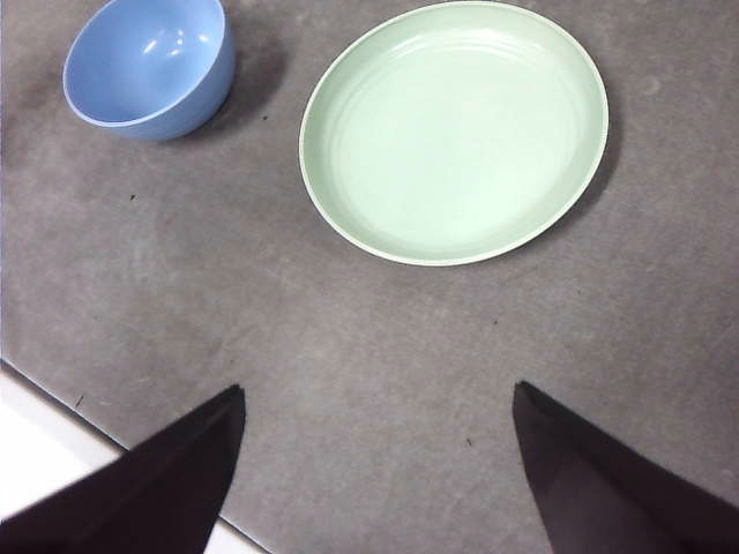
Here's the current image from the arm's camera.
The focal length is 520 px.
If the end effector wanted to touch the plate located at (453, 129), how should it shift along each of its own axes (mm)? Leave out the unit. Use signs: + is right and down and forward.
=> 52, -35, 273
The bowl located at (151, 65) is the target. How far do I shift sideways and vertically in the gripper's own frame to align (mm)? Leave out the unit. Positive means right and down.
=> -195, -78
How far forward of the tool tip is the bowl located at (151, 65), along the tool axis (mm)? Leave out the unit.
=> 380
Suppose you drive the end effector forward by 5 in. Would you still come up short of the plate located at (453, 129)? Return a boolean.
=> True
